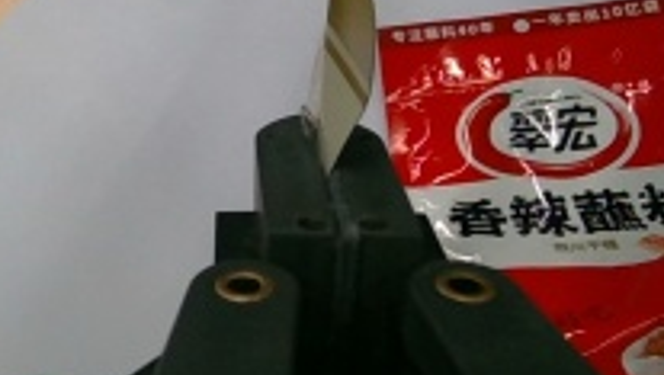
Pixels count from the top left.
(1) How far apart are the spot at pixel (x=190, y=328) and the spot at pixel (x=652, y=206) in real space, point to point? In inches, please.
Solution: 12.1 in
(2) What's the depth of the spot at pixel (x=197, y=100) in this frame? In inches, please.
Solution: 15.6 in
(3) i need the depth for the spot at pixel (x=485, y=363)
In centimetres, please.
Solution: 6.5 cm
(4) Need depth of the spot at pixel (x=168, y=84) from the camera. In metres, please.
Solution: 0.407 m
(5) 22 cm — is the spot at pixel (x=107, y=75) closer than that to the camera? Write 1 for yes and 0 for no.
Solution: 0
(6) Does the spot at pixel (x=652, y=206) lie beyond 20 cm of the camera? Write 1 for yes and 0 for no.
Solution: 1
